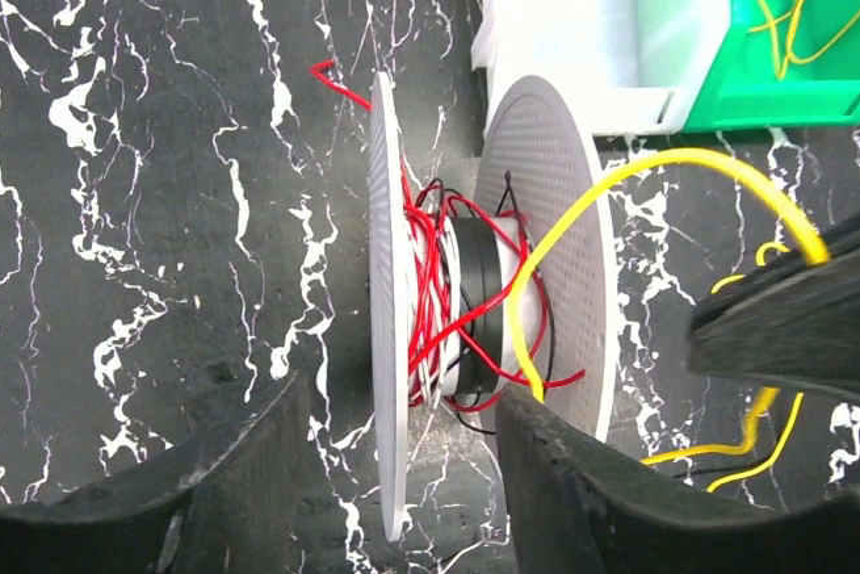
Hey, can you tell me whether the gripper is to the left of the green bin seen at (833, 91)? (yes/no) yes
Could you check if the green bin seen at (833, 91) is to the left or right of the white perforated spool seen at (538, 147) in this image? right
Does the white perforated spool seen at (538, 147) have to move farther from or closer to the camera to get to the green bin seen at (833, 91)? farther
